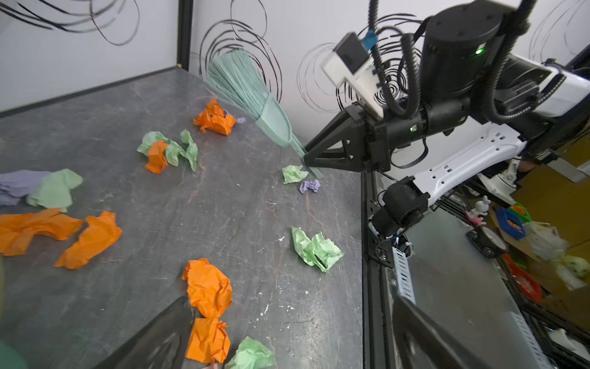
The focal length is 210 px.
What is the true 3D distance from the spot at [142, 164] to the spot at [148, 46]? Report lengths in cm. Estimated: 41.4cm.
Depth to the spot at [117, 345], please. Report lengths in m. 0.234m.
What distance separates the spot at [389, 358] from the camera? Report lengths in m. Approximately 0.344m.
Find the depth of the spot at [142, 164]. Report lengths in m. About 0.397m from the camera.
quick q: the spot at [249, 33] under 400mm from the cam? no
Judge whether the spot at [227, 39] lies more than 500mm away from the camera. yes
